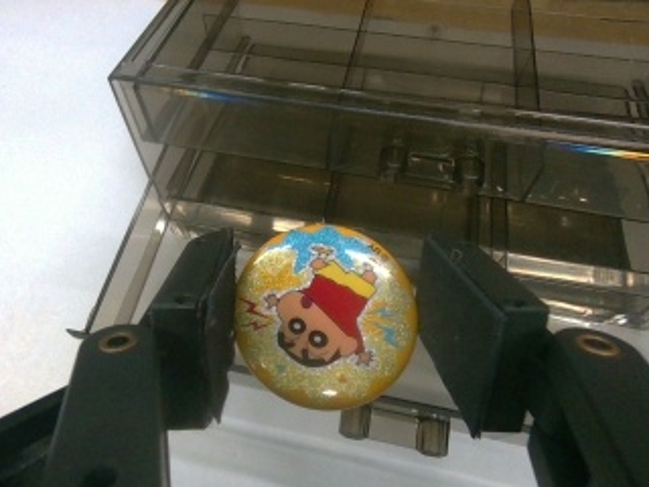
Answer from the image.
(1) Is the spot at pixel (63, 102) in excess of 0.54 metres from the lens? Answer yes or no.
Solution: no
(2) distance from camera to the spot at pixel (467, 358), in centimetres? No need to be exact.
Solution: 8 centimetres
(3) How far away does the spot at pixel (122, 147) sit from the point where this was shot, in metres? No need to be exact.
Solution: 0.27 metres
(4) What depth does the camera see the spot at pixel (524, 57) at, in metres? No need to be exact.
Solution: 0.19 metres
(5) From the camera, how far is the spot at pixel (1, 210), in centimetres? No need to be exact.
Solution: 24 centimetres
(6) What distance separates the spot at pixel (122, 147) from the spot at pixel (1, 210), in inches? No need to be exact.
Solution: 3 inches
